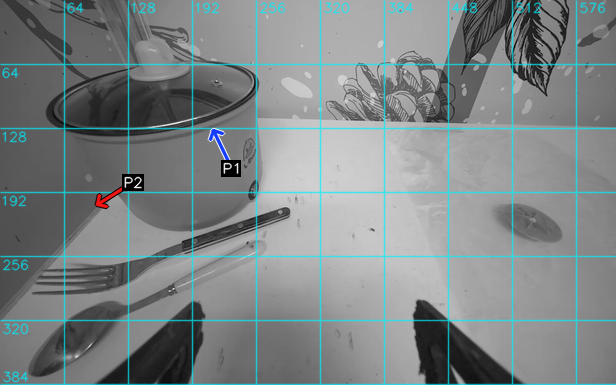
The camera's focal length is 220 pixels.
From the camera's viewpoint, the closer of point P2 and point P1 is point P1.
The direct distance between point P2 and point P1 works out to 28.8 cm.
